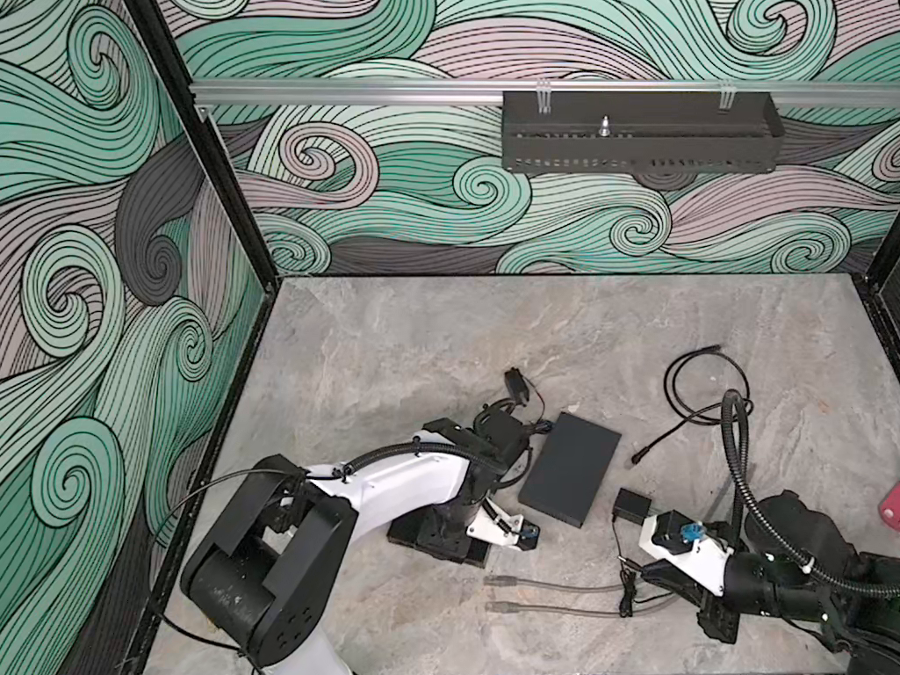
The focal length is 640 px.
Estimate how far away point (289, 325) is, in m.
1.172
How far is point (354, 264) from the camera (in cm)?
127.8
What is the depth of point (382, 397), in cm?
106.8
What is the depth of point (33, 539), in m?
0.707
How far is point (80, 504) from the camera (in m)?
0.778
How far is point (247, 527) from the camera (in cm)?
47.6
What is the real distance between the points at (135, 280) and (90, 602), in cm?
41.6
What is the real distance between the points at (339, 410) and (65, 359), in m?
0.388
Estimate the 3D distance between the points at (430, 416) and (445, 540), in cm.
28.8
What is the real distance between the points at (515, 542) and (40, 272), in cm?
63.3
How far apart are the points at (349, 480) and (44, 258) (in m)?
0.498
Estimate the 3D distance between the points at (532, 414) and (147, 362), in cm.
57.2
